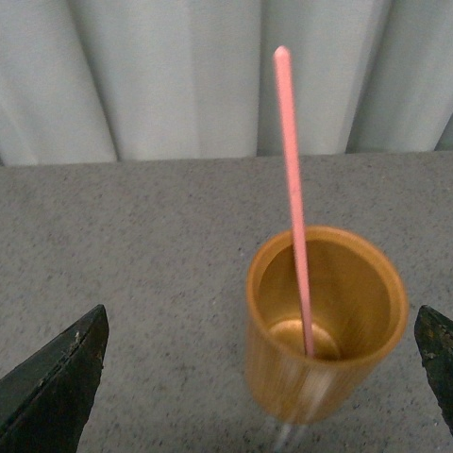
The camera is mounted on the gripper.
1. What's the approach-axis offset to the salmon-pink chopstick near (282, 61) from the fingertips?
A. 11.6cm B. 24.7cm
A.
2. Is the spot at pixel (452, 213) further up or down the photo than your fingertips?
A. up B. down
A.
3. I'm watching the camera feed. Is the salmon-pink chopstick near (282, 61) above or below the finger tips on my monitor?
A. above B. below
A.
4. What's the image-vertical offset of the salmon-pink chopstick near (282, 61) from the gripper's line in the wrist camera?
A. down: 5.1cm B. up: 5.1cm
B.
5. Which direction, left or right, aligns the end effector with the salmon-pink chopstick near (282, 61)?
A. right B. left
A.
